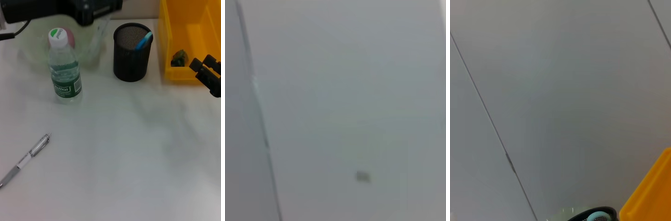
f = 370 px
How far away from the viewer does the surface at 380,153 sit? roughly 29.9 inches
How far is the pale panelled wall @ 336,99 from where the picture was taken? roughly 30.4 inches
Camera-to-surface at 312,124 range? roughly 31.0 inches
Calculate the distance from the surface at 312,124 to the pale panelled wall @ 336,99. roughly 2.9 inches
Let me know the depth of the surface at 370,61. roughly 29.7 inches
camera to the surface at 227,24 distance pls roughly 29.2 inches
